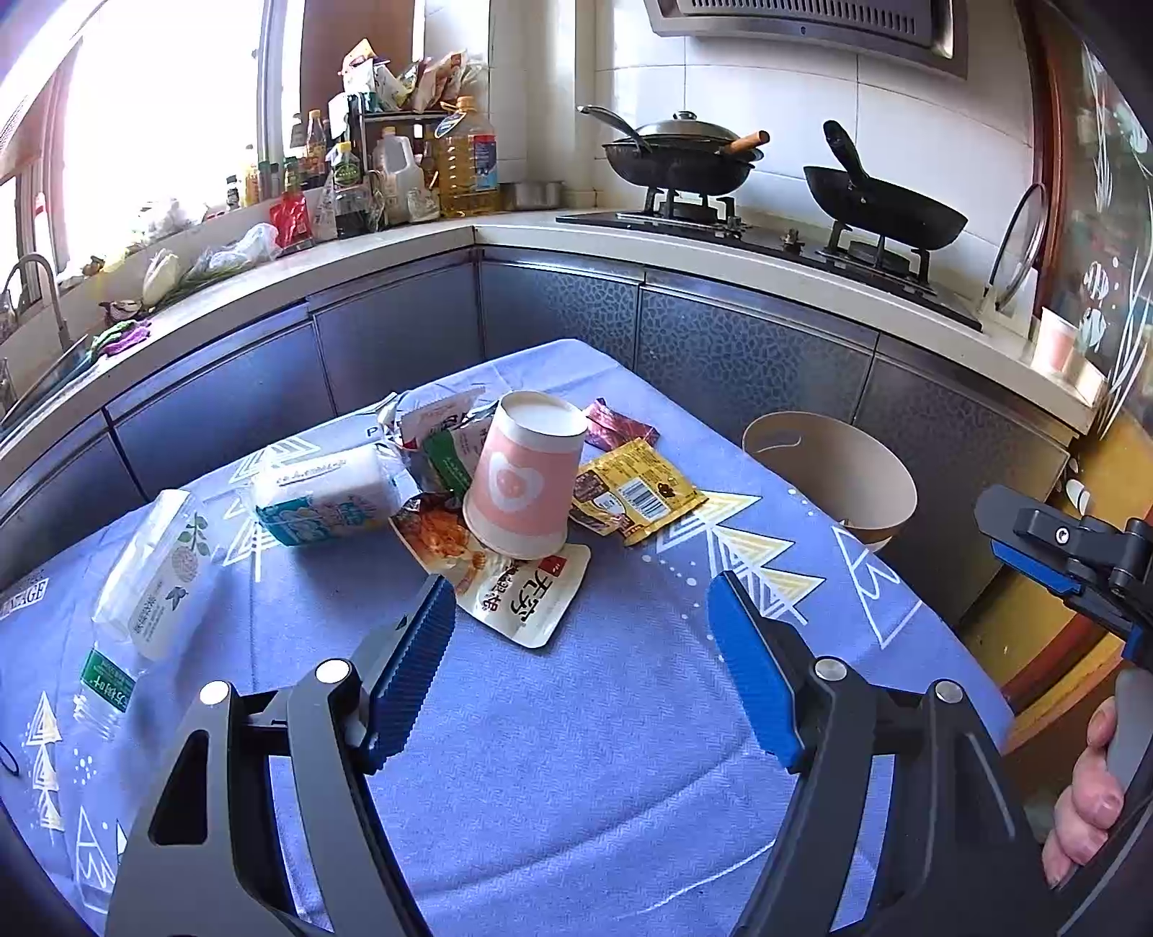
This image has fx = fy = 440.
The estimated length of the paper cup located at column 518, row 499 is 10 centimeters.
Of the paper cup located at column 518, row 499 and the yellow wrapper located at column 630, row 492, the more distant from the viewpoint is the yellow wrapper.
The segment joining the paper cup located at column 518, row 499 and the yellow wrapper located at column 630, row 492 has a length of 10 centimeters.
